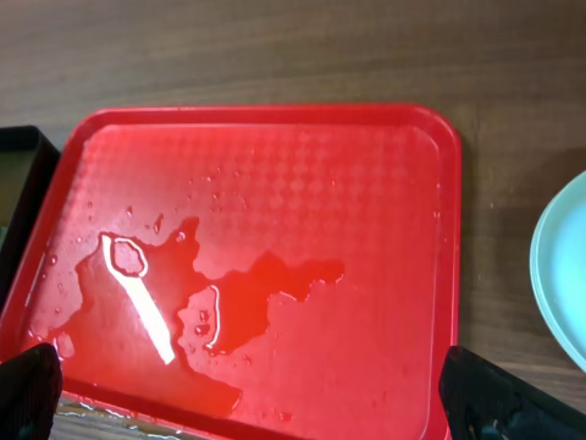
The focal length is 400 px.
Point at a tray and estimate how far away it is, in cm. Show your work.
Pixel: (236, 282)
Edges: (18, 271), (457, 271)
Size in the image = 457 - 18 = 439 px
Real size ~ 40.4 cm
Depth = focal length * real size / size in the image = 400 * 40.4 / 439 = 36.8 cm
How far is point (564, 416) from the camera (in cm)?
6.2
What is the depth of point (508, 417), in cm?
7.1
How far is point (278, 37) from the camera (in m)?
0.445
